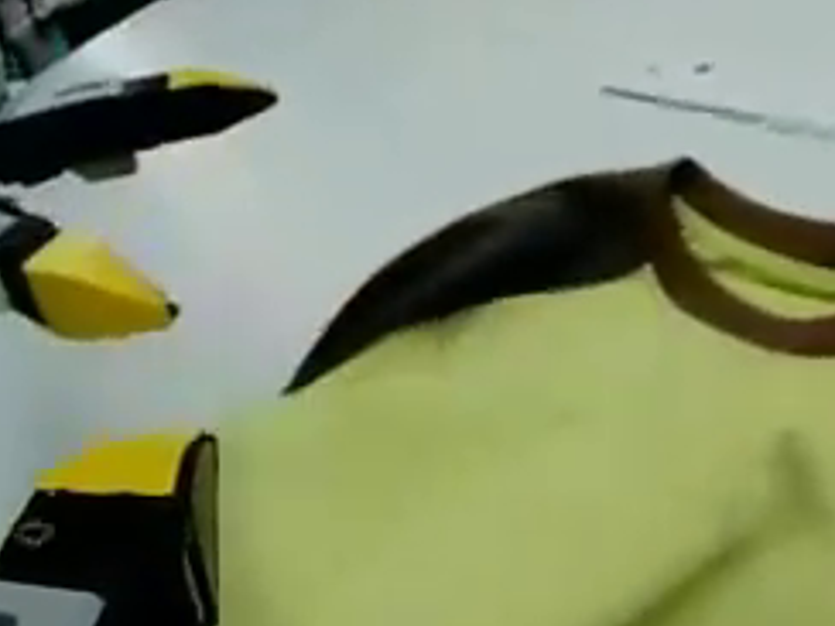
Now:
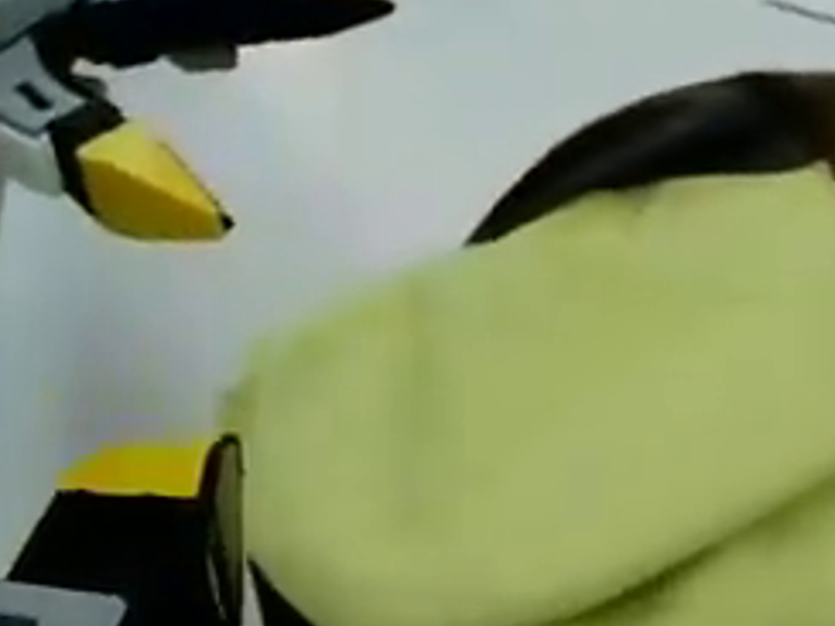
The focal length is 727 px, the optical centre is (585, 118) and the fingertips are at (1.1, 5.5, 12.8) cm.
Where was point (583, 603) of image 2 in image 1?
out of view
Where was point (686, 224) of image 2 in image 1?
[500, 350]
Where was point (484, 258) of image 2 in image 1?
[295, 406]
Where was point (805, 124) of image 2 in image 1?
[628, 227]
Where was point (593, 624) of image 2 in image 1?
out of view
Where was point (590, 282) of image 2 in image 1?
[402, 419]
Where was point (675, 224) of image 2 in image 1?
[489, 351]
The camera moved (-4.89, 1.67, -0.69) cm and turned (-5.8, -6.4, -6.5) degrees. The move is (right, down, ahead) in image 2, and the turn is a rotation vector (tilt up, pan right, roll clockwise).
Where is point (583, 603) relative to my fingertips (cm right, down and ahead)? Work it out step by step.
In image 1: out of view, so can't triangulate
Estimated depth ≈ 14.2 cm
Right of the camera ≈ 0.0 cm
Down from the camera ≈ 11.3 cm
From the fingertips = (right, down, depth) − fingertips = (0.0, 11.3, 14.2) − (1.1, 5.5, 12.8) = (-1.1, 5.8, 1.4) cm
Between the fingers? no
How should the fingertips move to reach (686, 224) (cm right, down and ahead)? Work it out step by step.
In image 1: (500, 350)
Lens distortion: small
With the camera's turn undone = (500, 350) rotated by (5.8, 6.4, 6.5) degrees = (562, 264)
Parallax in x = 562 − 686 = -124 px
Pixels from centre = 562 − 585 = -23 px
Depth = (focal length × move right − pixels from centre × move ahead) ÷ parallax = (727 × (-4.89) − (-23) × (-0.69)) ÷ (-124) = (-3555.03 − 15.87) ÷ (-124) = -3570.9 ÷ (-124) = 28.8 cm
Right of the camera = (x − centre x) × depth ÷ focal length = (686 − 585) × 28.8 ÷ 727 = 4.0 cm
Down from the camera = (y − centre y) × depth ÷ focal length = (224 − 118) × 28.8 ÷ 727 = 4.2 cm
From the fingertips = (right, down, depth) − fingertips = (4.0, 4.2, 28.8) − (1.1, 5.5, 12.8) = (2.9, -1.3, 16.0) cm
Between the fingers? no
